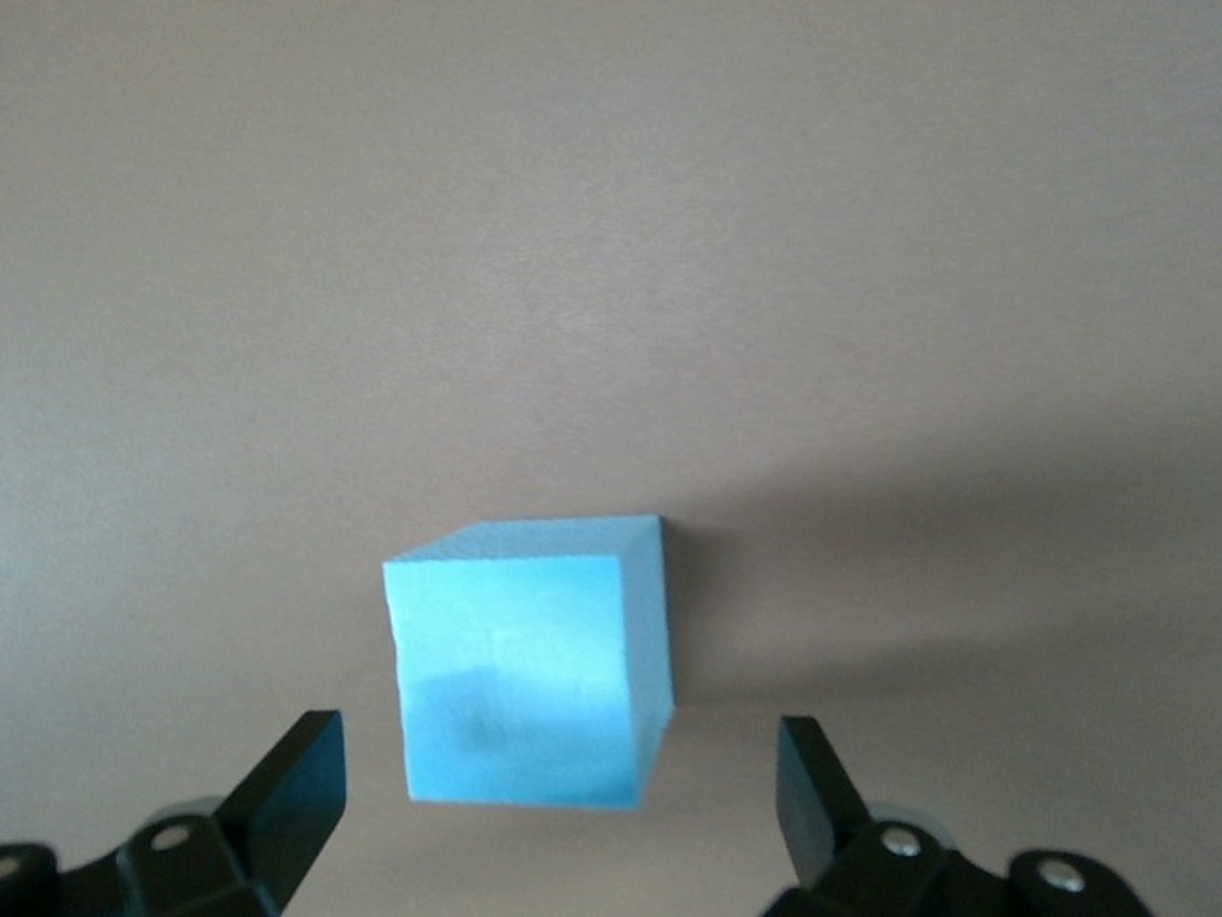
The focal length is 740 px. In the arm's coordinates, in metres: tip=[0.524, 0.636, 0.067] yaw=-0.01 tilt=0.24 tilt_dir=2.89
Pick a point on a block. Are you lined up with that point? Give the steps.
Block: at (531, 661)
Going straight down, the gripper lands at: (570, 726)
Offset right in the picture ≈ -0.009 m
Offset up in the picture ≈ 0.014 m
Picture right, in the arm's axes = (cos(yaw), sin(yaw)) = (cos(-0.01), sin(-0.01)) = (1.000, -0.010)
Picture up, in the arm's axes = (-sin(yaw), cos(yaw)) = (0.010, 1.000)
Move = offset right · picture right + offset up · picture up = -0.009 · (1.000, -0.010) + 0.014 · (0.010, 1.000) = (-0.009, 0.014) m
Goal = tip + move = (0.524, 0.636) + (-0.009, 0.014) = (0.515, 0.650) m
Distance to move = √((-0.009)² + 0.014²) = 0.017 m
Lined up (within 0.02 m)? 0.017 < 0.02, so yes
